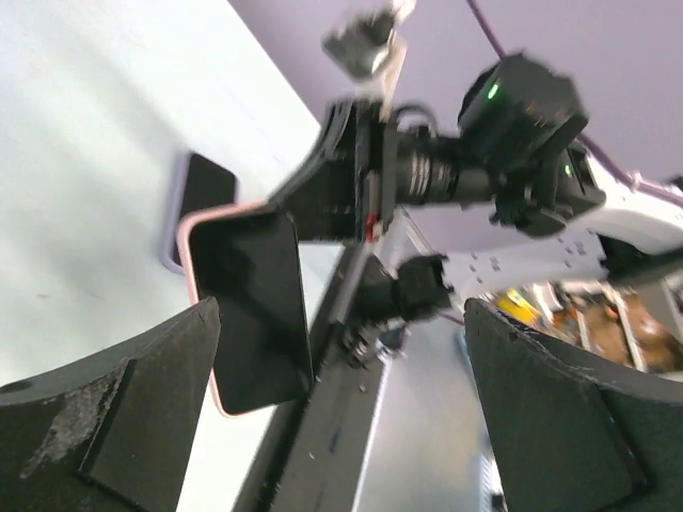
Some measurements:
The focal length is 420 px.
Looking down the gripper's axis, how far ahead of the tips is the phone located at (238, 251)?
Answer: 0.093m
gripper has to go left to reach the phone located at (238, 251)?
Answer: yes
